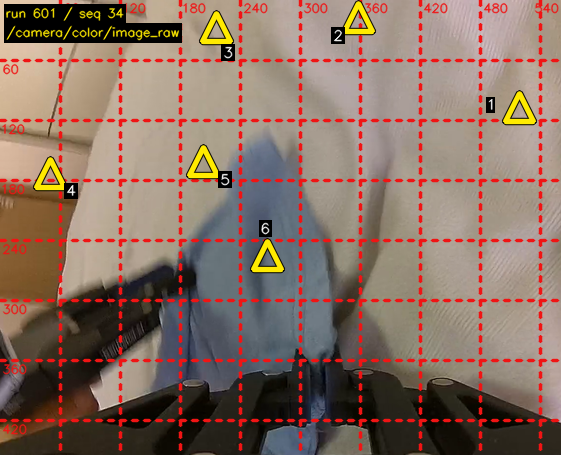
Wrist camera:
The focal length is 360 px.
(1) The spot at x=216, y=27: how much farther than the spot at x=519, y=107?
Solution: About 17.9 cm
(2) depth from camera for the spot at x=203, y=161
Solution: About 28.5 cm
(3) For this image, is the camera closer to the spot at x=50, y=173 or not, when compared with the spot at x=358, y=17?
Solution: No
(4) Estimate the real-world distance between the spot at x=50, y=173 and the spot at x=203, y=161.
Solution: About 196.4 cm
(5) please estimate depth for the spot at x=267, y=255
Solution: About 17.7 cm
